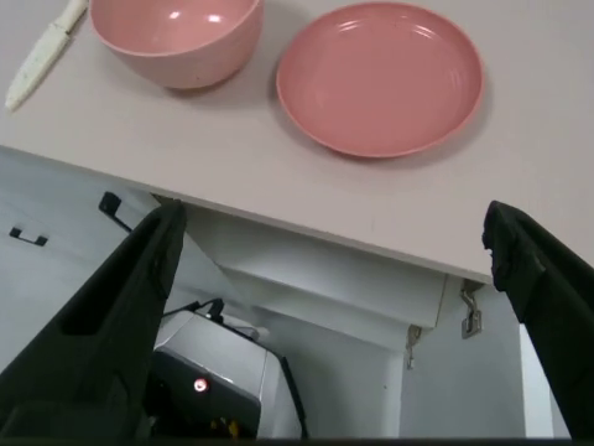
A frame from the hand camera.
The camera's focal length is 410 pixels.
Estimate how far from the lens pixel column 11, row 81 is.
16.5 inches
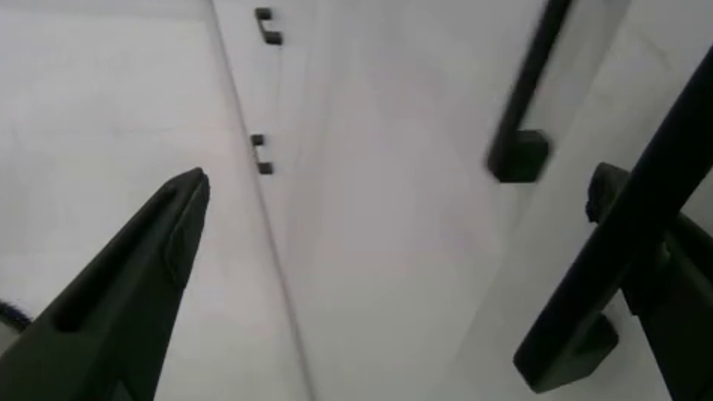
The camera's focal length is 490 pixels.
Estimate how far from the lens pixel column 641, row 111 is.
5.6 inches
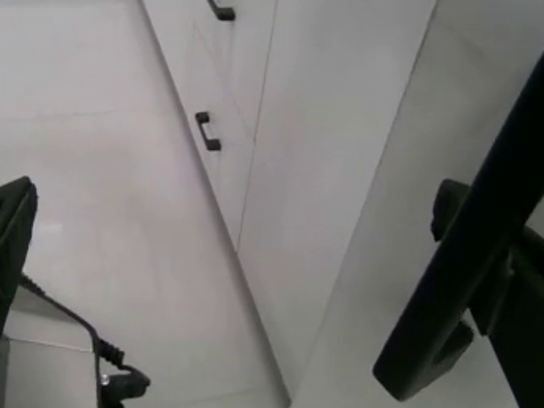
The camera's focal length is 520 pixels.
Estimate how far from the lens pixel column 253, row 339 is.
32.7 inches
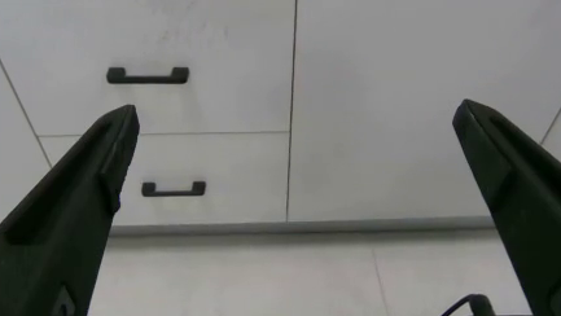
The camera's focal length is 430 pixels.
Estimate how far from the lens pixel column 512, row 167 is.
4.1 inches
